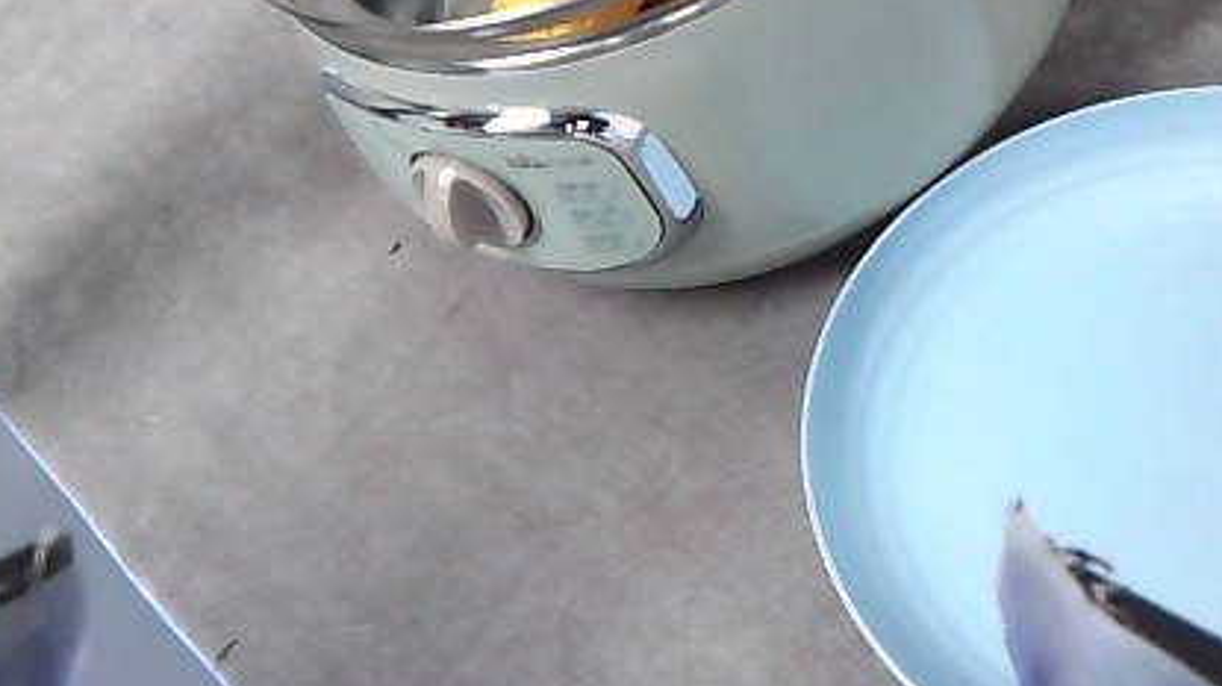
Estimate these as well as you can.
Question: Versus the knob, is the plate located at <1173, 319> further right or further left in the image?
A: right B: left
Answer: A

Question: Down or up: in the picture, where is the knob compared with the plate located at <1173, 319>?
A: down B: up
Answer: B

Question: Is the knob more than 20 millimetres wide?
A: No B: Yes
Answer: B

